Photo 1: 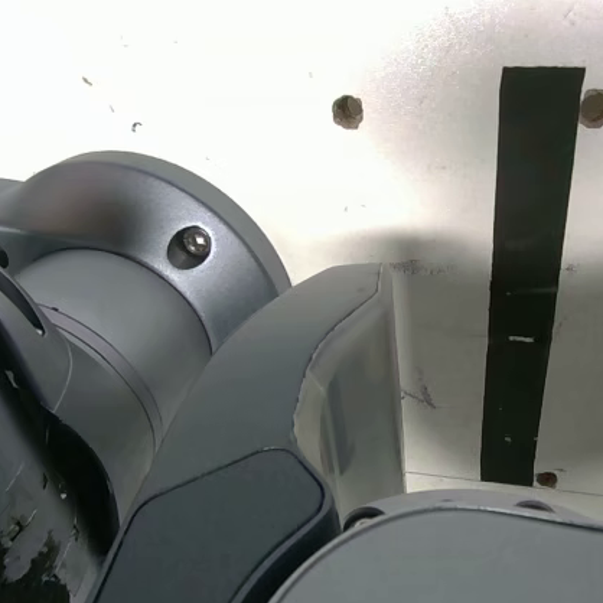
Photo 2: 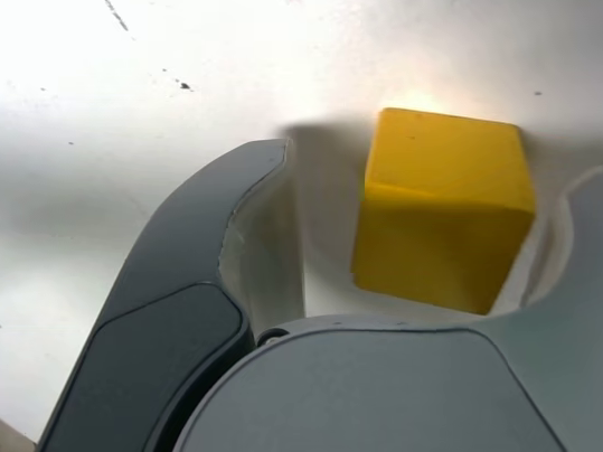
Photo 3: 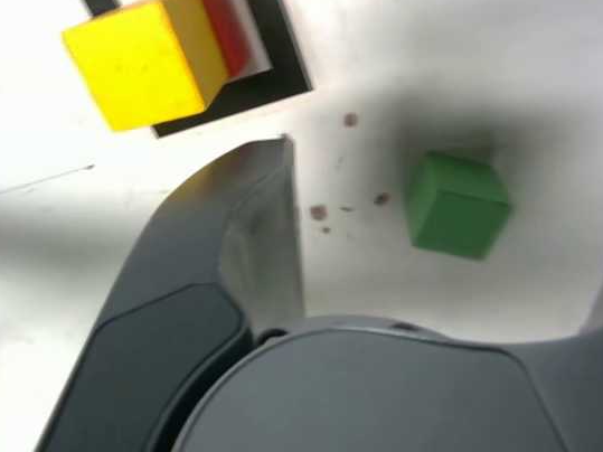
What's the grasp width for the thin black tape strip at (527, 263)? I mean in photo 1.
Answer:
The thin black tape strip at (527, 263) is roughly 20mm across.
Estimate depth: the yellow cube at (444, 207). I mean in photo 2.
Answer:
The yellow cube at (444, 207) is at a depth of 105mm.
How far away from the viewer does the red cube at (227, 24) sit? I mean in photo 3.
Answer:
Seen from the camera, the red cube at (227, 24) lies at a depth of 201mm.
